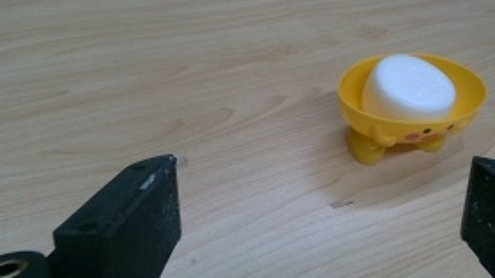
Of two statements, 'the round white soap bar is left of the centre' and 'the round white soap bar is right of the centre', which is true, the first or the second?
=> the second
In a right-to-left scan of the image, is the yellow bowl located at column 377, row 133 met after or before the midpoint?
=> before
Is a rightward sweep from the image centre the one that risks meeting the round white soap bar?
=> yes
